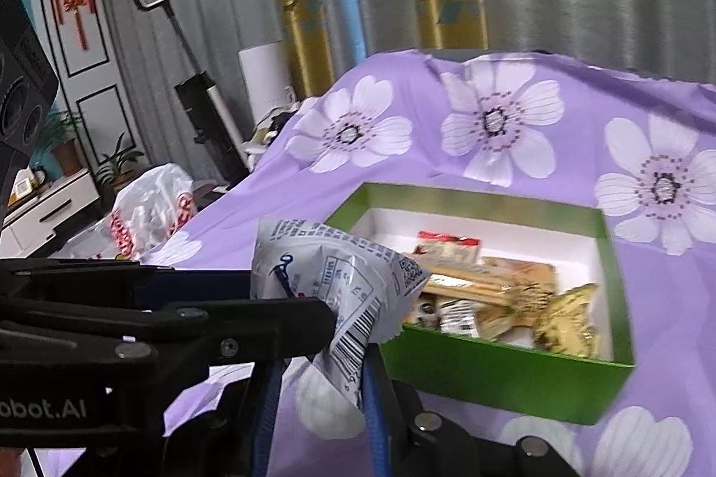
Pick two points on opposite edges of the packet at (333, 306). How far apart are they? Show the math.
Actual size ≈ 5.6 cm
Edges: (252, 263), (392, 337)
Size in pixels = √((392 − 252)² + (337 − 263)²) = 158 px
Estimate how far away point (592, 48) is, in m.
0.579
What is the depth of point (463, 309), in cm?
23.5
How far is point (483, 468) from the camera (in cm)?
6.4
